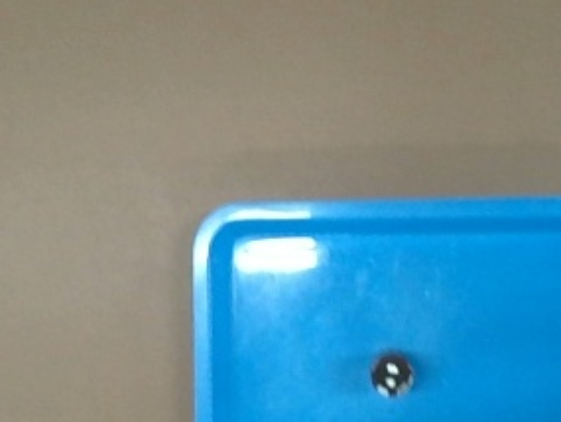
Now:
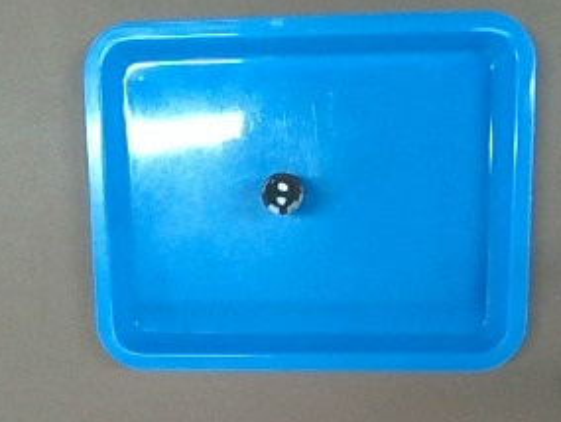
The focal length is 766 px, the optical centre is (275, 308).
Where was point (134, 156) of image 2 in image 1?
[239, 328]
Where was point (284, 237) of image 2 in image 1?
[389, 414]
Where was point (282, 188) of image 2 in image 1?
[391, 369]
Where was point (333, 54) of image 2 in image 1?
[441, 233]
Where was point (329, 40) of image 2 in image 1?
[439, 222]
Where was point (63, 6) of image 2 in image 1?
[175, 184]
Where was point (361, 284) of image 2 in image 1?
out of view
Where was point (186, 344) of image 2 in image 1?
out of view
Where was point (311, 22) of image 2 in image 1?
[422, 206]
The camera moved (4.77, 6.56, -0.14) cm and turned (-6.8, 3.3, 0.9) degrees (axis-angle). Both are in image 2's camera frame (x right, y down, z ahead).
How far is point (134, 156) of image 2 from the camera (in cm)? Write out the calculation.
In image 1: (239, 328)
Lens distortion: small
Corrected for the turn = (239, 328) rotated by (6.8, -3.3, -0.9) degrees = (194, 238)
Disparity in y = 238 - 156 = 82 px
Pixels from centre = 238 - 308 = -70 px
Depth = (focal length * move down - pixels from centre * move ahead) / disparity = (766 * 6.56 - (-70) * (-0.14)) / 82 = (5024.96 - 9.8) / 82 = 5015.16 / 82 = 61.2 cm
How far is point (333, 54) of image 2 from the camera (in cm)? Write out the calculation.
In image 1: (441, 233)
Lens distortion: small
Corrected for the turn = (441, 233) rotated by (6.8, -3.3, -0.9) degrees = (396, 139)
Disparity in y = 139 - 54 = 85 px
Pixels from centre = 139 - 308 = -169 px
Depth = (focal length * move down - pixels from centre * move ahead) / disparity = (766 * 6.56 - (-169) * (-0.14)) / 85 = (5024.96 - 23.66) / 85 = 5001.3 / 85 = 58.8 cm
